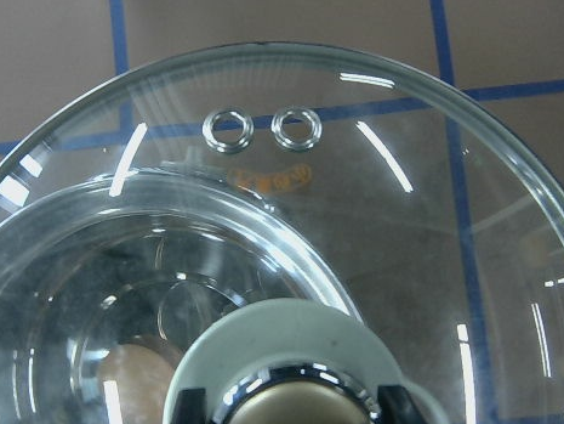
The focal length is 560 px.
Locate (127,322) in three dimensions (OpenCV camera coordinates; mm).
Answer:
(-62, 44, 221)

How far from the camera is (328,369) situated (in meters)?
0.136

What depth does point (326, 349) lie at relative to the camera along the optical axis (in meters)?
0.151

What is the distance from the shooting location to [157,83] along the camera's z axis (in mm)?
191

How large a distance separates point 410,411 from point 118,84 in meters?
0.135

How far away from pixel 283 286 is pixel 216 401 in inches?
3.33

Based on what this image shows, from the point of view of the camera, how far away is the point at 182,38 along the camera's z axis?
42.7 cm

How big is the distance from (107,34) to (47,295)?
11.14 inches

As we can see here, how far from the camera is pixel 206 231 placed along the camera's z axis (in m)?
0.215

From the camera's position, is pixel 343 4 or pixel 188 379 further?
pixel 343 4

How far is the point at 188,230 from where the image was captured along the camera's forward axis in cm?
21.4

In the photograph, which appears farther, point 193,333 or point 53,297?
point 193,333

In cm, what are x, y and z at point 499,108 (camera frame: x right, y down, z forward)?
(16.2, -7.7, 42.7)

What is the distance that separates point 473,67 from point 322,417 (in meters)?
0.362

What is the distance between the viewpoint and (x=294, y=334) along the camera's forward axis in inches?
5.99

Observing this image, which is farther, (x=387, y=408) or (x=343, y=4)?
(x=343, y=4)

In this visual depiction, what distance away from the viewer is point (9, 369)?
197mm

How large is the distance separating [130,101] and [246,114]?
4.3cm

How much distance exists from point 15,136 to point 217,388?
1.140 ft

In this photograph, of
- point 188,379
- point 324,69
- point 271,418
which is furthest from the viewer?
point 324,69

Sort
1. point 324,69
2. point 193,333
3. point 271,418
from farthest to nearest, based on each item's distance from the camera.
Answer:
point 193,333 → point 324,69 → point 271,418

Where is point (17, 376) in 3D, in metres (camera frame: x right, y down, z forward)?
(-0.096, 0.059, 0.199)

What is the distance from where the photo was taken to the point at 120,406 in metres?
0.217
